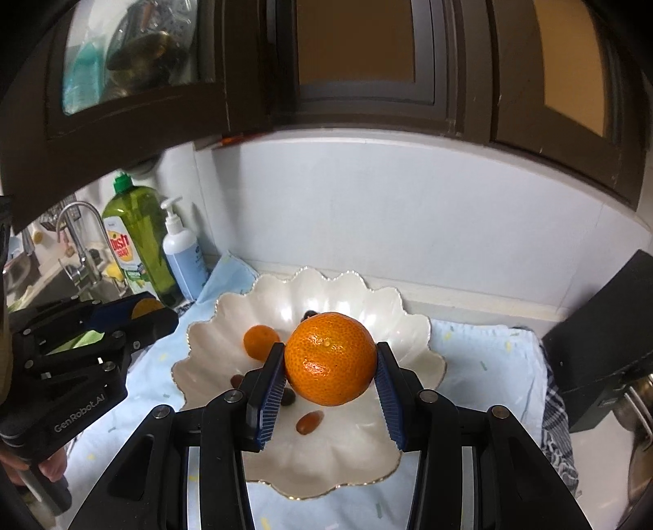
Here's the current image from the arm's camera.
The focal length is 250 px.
Locate a white scalloped bowl and estimate the distance from the camera (cm). If something is missing from the image, reply "unknown".

(412, 338), 27.0 cm

Point to a small orange fruit, then give the depth in cm. If something is missing from the image, reply "unknown".

(260, 341), 28.5 cm

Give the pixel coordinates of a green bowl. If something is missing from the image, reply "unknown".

unknown

Checking: how far is the brown date at (310, 422) from my camera right now? If something is missing from the image, reply "unknown".

22.5 cm.

